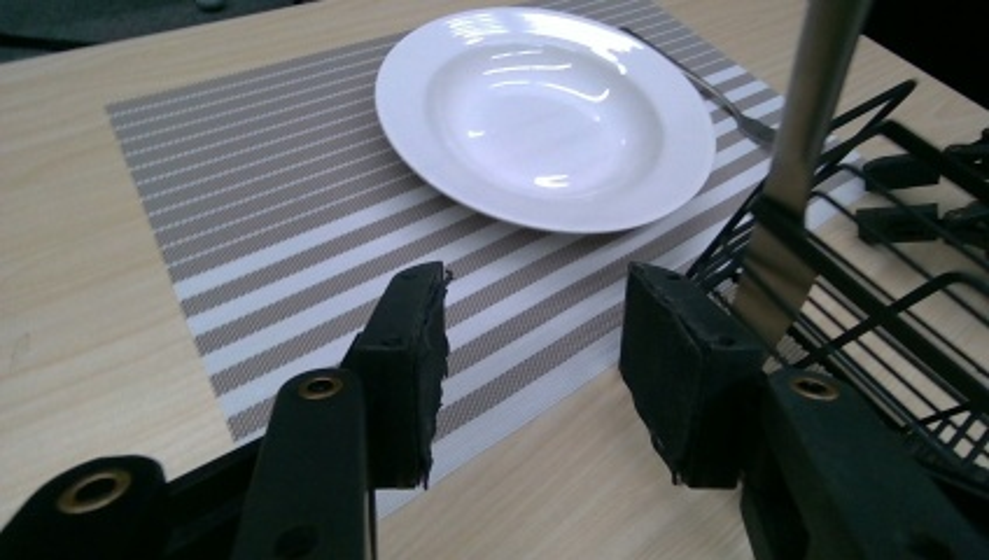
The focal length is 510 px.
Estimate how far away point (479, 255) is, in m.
0.284
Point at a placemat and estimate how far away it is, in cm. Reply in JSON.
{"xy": [292, 213], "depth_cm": 28.4}
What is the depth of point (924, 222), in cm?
27.9
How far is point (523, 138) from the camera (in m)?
0.331
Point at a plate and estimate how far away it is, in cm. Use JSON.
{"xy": [544, 117], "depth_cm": 34.6}
